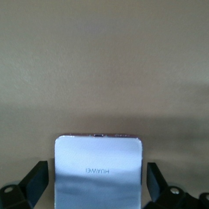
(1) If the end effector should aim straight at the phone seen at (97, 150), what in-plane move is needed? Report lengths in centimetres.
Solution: 0.0 left, then 2.5 up
